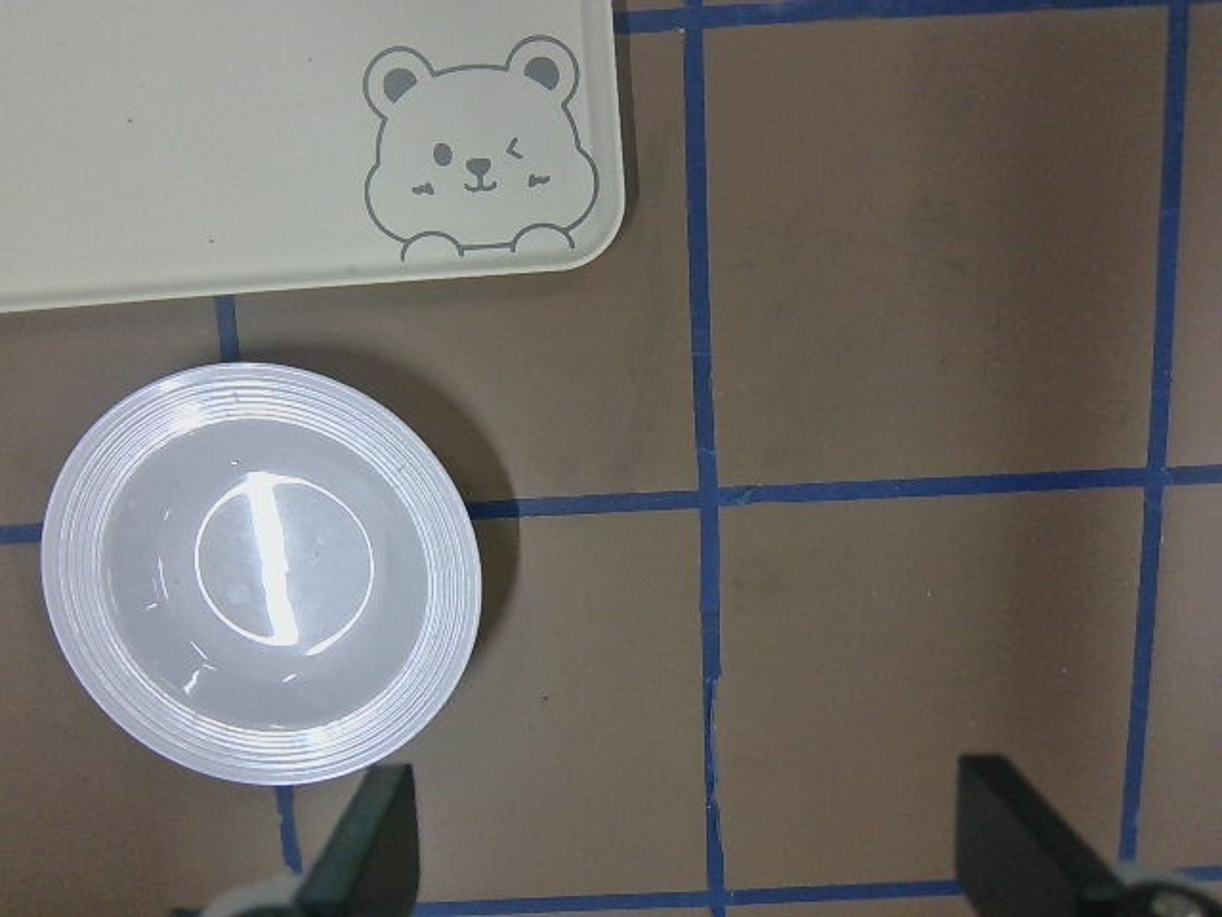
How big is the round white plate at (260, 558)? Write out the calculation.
True span ≈ 22.2 cm
Edge pixels: (61, 473), (461, 673)
Span in the image = √((461 − 61)² + (673 − 473)²) = 447 px
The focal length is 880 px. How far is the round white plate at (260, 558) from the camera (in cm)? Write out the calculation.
Depth = focal length × true span / span in the image = 880 × 22.2 / 447 = 43.7 cm
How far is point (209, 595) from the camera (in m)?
0.476
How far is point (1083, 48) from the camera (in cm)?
42.9
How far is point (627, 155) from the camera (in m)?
0.438
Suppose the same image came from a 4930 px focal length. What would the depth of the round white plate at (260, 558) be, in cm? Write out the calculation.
Depth = focal length × true span / span in the image = 4930 × 22.2 / 447 = 244.8 cm
